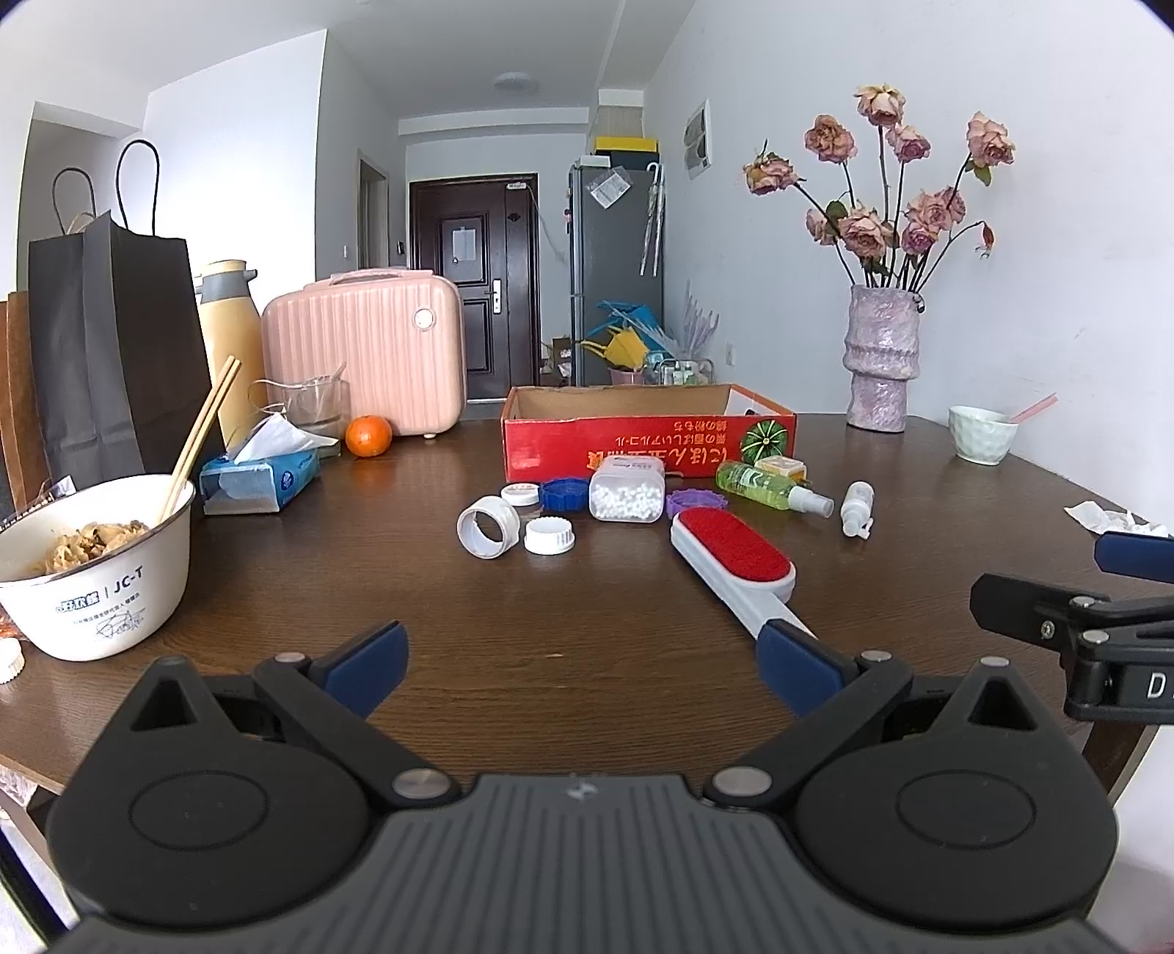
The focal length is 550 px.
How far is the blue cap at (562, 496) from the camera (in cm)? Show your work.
True size ≈ 4.5 cm
Endpoints: (538, 495), (587, 498)
Size in the image = √((587 - 538)² + (498 - 495)²) = 49 px
Distance from the camera = focal length · true size / size in the image = 550 · 4.5 / 49 = 50.5 cm
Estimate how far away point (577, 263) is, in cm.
315.0
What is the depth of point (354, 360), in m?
0.719
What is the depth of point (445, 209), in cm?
442.3
